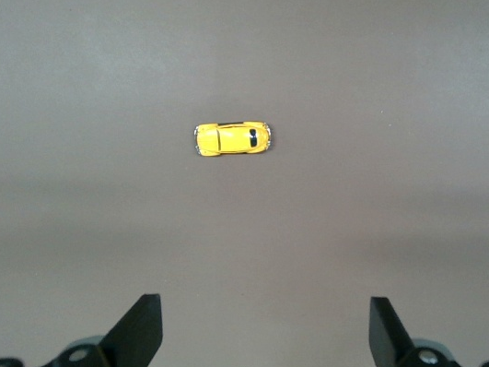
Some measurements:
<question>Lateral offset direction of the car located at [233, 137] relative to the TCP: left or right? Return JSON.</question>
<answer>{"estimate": "left"}</answer>
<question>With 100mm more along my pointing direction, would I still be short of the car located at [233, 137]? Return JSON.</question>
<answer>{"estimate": true}</answer>
